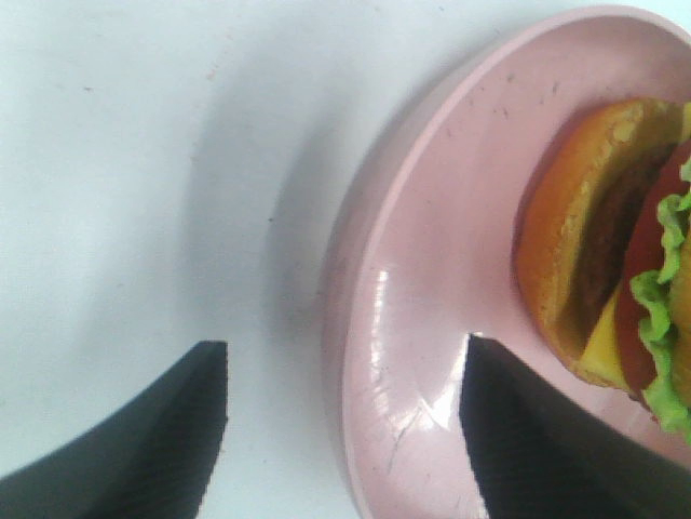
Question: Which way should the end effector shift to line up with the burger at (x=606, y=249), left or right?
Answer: right

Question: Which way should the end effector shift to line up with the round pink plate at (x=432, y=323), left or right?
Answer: right

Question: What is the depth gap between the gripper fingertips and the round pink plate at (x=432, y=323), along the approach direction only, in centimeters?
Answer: around 6.3 cm

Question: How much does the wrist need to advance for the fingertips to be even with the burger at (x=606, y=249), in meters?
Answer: around 0.052 m

